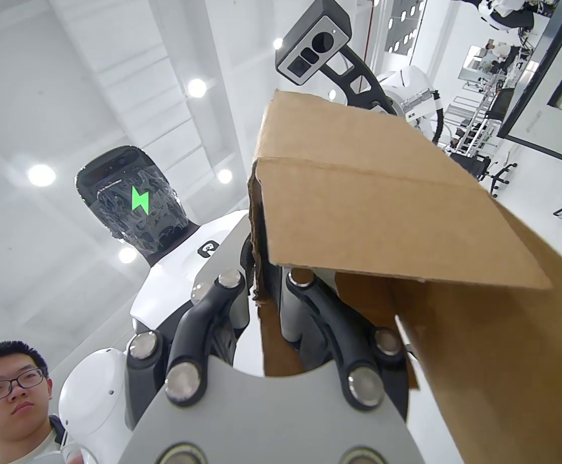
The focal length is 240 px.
> Report the depth value at point [69, 332]. Measure in meters.
Depth: 3.2m.
> Report the depth value at point [64, 120]. Measure in meters.
It's 2.3m away.
> I'd like to know the distance between point [59, 281] and point [69, 332]. Measure in meters.
Roughly 0.8m in a straight line.
> Tell me the distance from the camera to point [72, 138]. Measure in meters.
Somewhere near 2.4m.
> need distance point [64, 120] to point [72, 138]
Measure in meters.
roughly 0.2m
